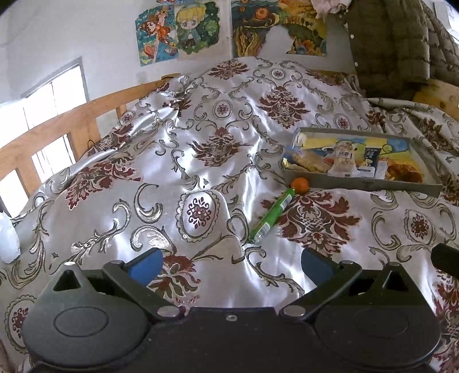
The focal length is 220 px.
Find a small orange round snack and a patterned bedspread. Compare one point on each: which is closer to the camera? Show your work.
Small orange round snack: pixel (300, 184), depth ≈ 38.3 cm
Patterned bedspread: pixel (220, 128), depth ≈ 60.4 cm
Depths: 38.3 < 60.4
Closer to the camera: small orange round snack
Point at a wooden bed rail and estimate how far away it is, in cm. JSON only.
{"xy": [77, 123], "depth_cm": 43.8}
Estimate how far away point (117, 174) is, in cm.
35.2
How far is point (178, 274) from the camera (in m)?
0.223
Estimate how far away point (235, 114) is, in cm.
62.4
